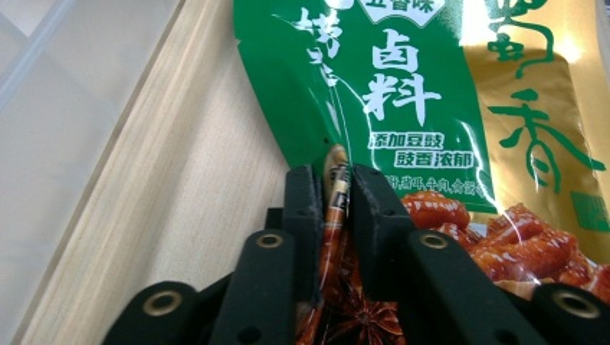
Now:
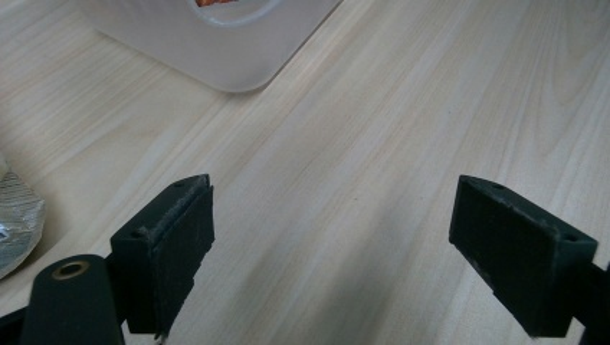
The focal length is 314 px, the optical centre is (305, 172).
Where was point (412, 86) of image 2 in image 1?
hidden
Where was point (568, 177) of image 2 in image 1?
out of view
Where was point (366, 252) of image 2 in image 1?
out of view
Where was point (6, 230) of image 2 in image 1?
out of view
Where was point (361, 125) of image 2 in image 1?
out of view
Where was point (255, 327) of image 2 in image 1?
out of view
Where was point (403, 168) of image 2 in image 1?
out of view
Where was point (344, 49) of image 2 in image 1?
[139, 233]
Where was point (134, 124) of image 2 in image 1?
out of view
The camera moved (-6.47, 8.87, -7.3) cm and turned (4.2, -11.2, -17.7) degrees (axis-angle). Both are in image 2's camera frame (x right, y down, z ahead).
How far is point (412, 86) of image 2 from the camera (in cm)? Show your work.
Same point in image 1: hidden, so can't triangulate
Depth by eye ≈ 17.6 cm
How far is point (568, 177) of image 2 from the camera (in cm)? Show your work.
Same point in image 1: out of view, so can't triangulate
Depth by eye ≈ 15.0 cm
